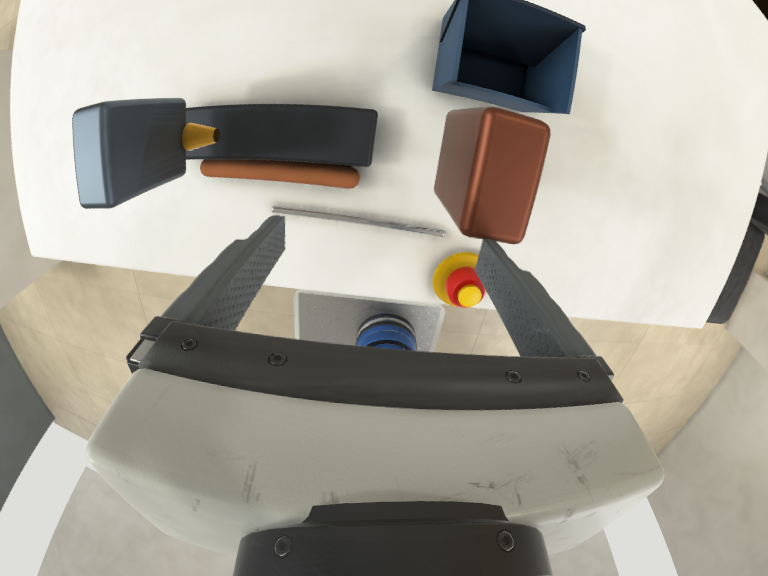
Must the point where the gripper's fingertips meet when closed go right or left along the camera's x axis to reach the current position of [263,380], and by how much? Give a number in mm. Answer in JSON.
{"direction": "left", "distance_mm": 26}

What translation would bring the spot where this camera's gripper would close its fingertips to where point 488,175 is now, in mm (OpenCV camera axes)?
(65, -41, -21)

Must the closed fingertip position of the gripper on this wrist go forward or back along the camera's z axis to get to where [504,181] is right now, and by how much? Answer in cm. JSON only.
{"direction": "back", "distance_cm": 1.9}

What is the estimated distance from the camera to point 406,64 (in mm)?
324

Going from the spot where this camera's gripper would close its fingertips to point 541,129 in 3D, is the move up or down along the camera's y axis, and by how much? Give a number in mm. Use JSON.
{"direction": "up", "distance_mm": 71}

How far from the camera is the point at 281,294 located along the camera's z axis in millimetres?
1397

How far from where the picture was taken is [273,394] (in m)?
0.063

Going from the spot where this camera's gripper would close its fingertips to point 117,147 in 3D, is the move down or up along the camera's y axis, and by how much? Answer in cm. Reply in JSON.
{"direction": "up", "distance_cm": 8.3}

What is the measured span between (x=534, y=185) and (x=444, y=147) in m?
0.113

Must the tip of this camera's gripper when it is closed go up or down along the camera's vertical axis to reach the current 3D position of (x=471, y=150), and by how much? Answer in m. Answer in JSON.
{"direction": "up", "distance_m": 0.060}

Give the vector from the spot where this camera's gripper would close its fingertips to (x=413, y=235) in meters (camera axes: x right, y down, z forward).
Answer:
(0.041, -0.043, 0.232)

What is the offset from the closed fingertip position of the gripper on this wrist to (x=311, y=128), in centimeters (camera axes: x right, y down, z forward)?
(-8.3, -15.3, 12.5)

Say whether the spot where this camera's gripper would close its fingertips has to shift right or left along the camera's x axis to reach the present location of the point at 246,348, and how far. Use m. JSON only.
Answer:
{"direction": "left", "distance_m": 0.033}

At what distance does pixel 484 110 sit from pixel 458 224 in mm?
78

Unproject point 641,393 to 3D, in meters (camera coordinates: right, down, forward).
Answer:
(2.031, 0.832, 1.875)

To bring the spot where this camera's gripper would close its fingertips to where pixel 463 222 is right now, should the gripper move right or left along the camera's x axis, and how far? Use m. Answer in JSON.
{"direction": "right", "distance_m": 0.053}

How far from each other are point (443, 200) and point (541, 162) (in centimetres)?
9.6

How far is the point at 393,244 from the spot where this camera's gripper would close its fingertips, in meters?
0.241

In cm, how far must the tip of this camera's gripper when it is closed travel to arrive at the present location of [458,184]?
7.1

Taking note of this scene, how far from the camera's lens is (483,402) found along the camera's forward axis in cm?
6.7
